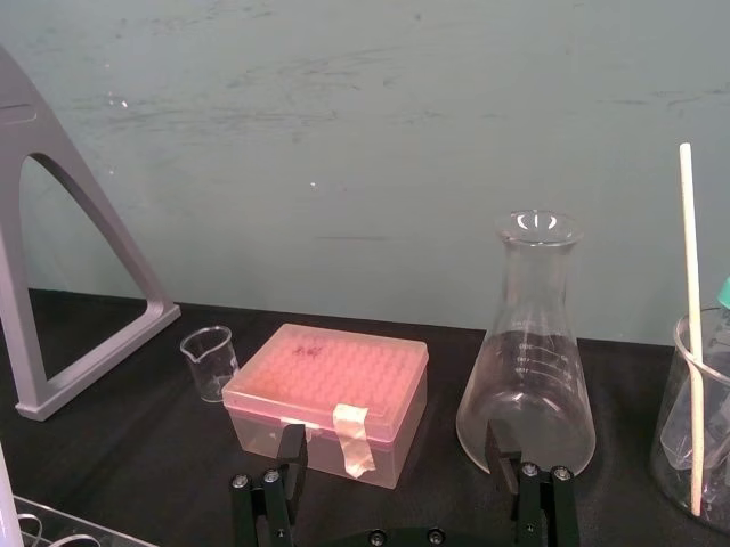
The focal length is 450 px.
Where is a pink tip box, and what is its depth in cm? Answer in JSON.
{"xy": [354, 386], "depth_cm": 27.9}
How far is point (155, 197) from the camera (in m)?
0.79
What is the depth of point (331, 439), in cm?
26.2
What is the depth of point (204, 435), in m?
0.32
